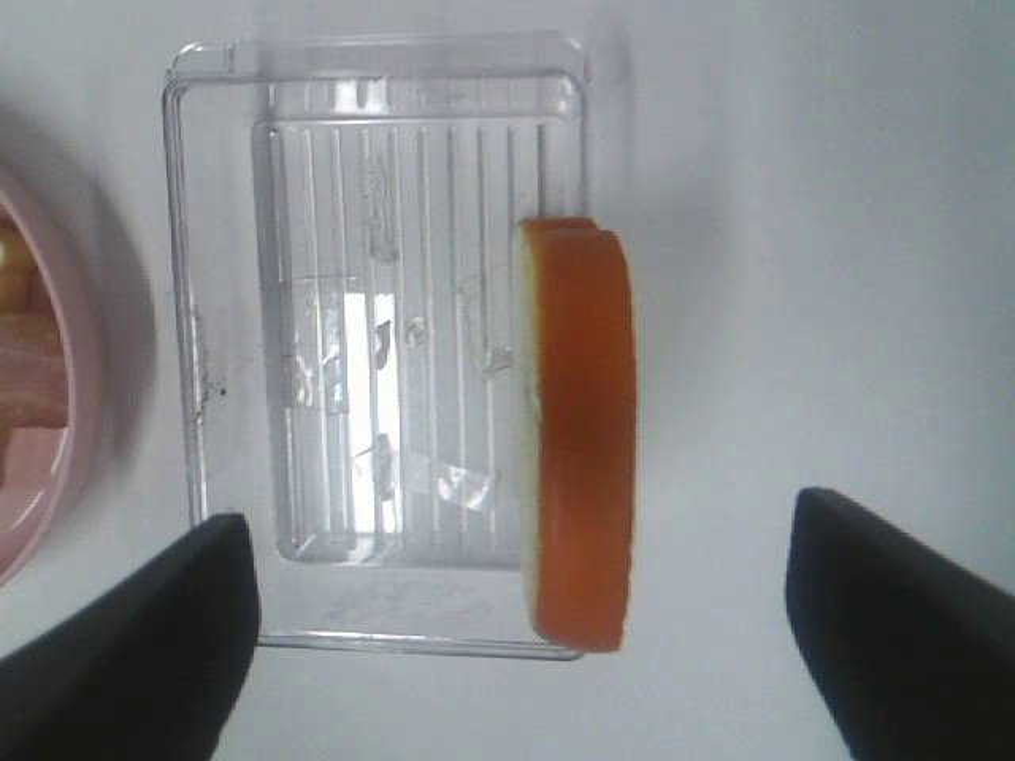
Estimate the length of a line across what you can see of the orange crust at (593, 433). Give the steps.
True size ~ 1.9 cm
Endpoints: (540, 435), (635, 433)
Apparent size = sqrt((635 - 540)**2 + (435 - 433)**2) = 95 px
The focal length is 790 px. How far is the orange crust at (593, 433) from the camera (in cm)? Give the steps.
Distance = focal length * true size / apparent size = 790 * 1.9 / 95 = 15.8 cm
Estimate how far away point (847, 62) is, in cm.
26.9
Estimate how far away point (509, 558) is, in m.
0.30
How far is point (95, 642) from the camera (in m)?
0.08
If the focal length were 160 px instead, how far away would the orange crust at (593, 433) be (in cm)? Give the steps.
Distance = focal length * true size / apparent size = 160 * 1.9 / 95 = 3.2 cm
